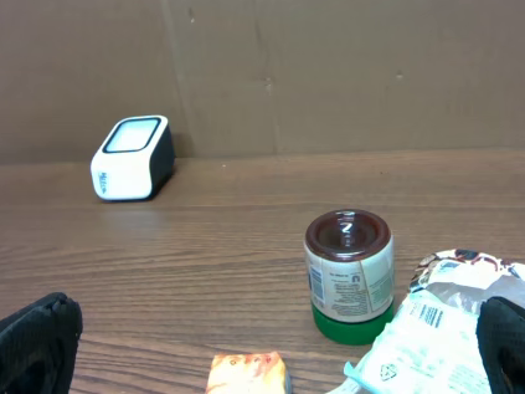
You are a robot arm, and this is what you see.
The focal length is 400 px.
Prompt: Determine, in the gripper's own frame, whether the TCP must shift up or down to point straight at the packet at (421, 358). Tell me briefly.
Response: It's down.

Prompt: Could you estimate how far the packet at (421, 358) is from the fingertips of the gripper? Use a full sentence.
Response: Right now, the packet at (421, 358) is 16.9 cm from the gripper tips.

